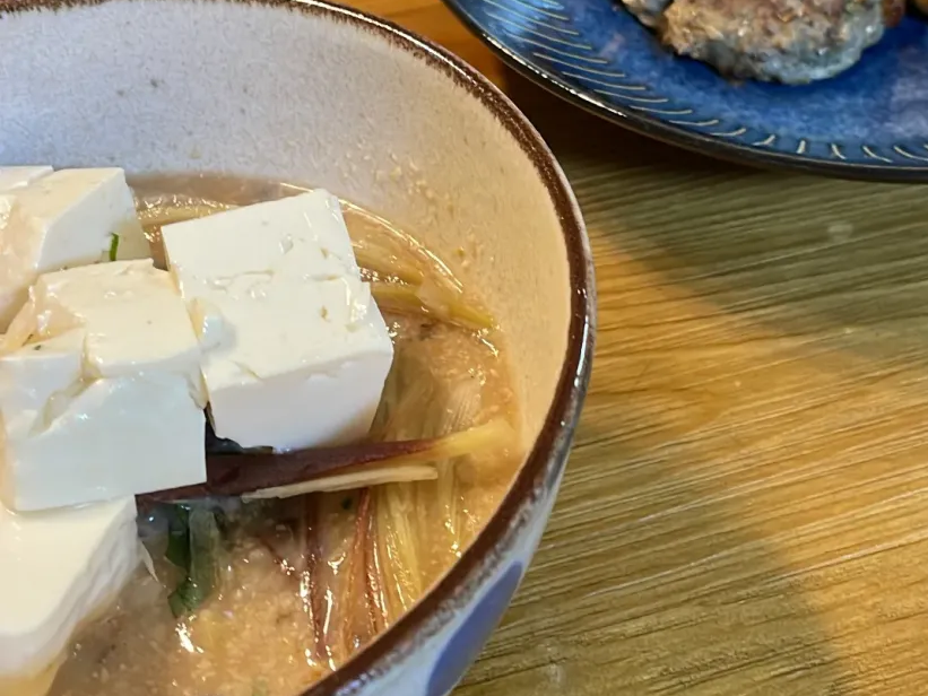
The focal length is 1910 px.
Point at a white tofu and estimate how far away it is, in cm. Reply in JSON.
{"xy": [280, 321], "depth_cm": 31.8}
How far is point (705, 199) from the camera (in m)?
0.421
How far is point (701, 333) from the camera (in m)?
0.390
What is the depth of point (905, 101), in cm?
44.6
